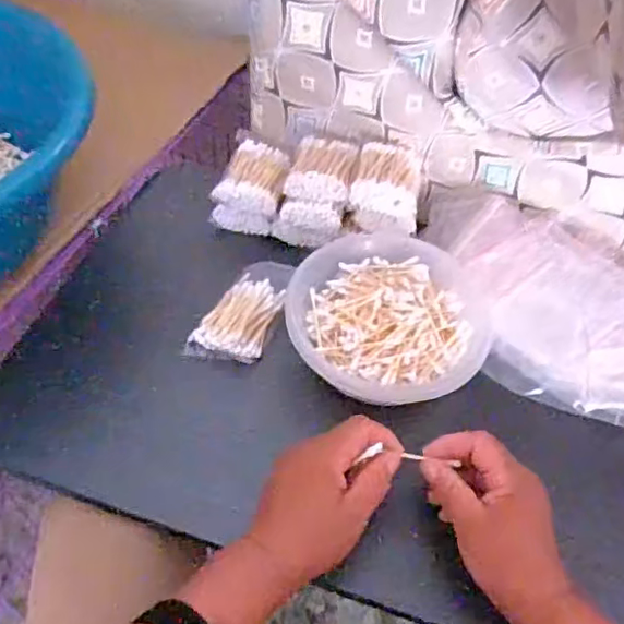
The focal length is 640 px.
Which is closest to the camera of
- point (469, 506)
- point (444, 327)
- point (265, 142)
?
point (469, 506)

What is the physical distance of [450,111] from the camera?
585 millimetres

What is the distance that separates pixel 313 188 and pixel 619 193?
284mm

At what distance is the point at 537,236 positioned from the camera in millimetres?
593

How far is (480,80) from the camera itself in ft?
1.834

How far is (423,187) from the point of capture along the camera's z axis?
2.116 feet

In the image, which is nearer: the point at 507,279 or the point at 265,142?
the point at 507,279

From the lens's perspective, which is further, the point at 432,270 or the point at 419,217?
the point at 419,217

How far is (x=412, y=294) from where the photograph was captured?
1.785ft

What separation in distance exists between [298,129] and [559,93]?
9.55 inches

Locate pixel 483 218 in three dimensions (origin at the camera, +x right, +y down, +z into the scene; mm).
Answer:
(162, -88, 609)

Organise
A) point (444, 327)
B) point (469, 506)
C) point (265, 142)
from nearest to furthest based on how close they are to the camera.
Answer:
point (469, 506) → point (444, 327) → point (265, 142)

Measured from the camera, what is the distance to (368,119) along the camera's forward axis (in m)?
0.613

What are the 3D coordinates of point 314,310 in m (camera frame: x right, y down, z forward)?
(0.002, -0.001, 0.541)

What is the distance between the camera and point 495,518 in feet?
1.400

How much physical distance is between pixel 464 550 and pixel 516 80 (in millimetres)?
383

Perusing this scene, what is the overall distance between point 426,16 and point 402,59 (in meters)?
0.043

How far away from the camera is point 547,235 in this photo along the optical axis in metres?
0.596

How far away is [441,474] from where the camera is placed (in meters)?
0.449

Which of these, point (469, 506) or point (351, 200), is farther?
point (351, 200)

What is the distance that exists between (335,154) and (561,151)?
0.679ft

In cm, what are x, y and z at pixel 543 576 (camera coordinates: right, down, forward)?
(14.6, 16.6, 40.4)

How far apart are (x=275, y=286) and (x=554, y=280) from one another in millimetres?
251
